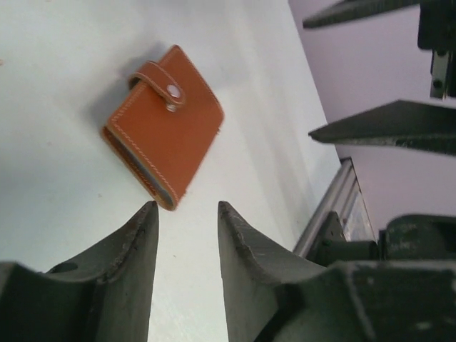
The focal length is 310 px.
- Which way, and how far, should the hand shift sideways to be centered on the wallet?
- Left by 0.7 inches.
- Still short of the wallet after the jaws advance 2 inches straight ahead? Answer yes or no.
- Yes.
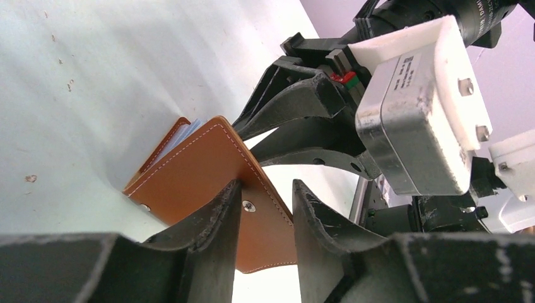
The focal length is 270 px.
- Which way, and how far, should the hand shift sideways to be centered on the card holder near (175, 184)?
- Left by 2.0 inches.
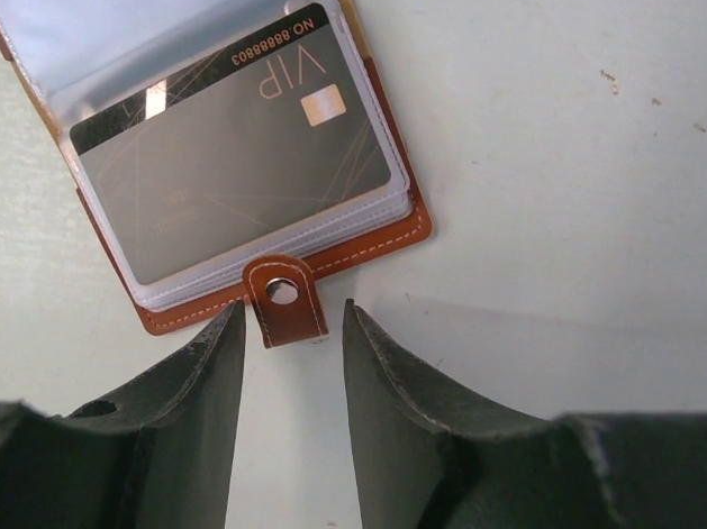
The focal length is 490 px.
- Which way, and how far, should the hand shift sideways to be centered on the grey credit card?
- Left by 0.6 inches.
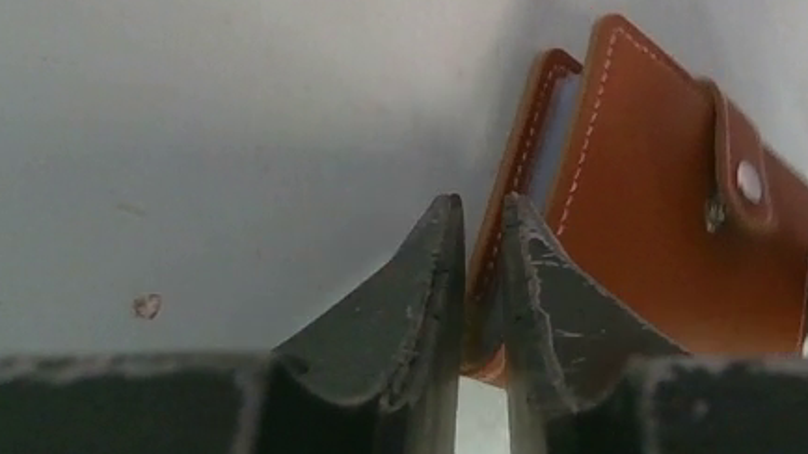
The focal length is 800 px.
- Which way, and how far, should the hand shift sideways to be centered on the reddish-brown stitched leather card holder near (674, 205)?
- Right by 1.7 inches.
